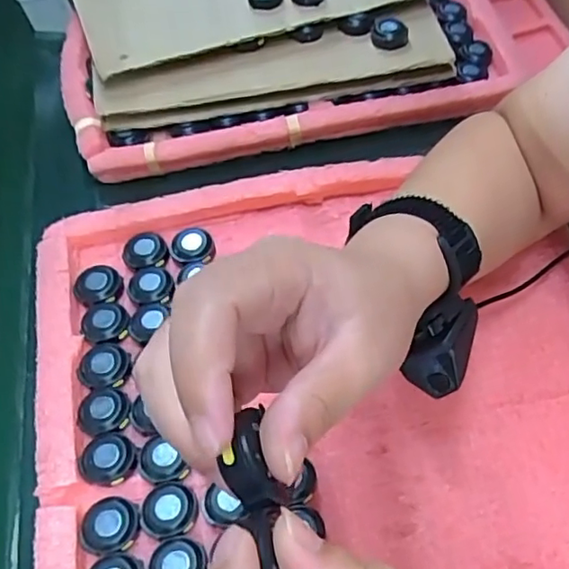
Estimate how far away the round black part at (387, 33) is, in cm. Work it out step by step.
Edge pixels: (370, 33), (408, 33)
True size ≈ 3.2 cm
Size in the image = 408 − 370 = 38 px
Focal length ≈ 580 px
Depth = focal length × true size ÷ size in the image = 580 × 3.2 ÷ 38 = 48.8 cm
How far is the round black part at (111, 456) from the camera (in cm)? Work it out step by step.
Edge pixels: (79, 460), (136, 460)
True size ≈ 3.4 cm
Size in the image = 136 − 79 = 57 px
Depth = focal length × true size ÷ size in the image = 580 × 3.4 ÷ 57 = 34.6 cm
